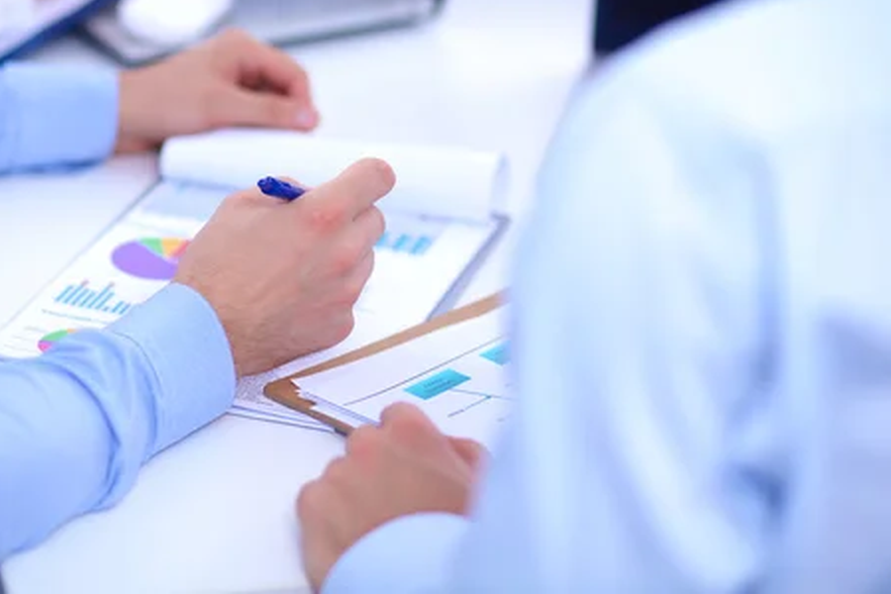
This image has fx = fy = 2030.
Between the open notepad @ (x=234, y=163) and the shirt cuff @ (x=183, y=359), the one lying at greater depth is the open notepad.
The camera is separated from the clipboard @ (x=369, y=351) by 1110 mm.
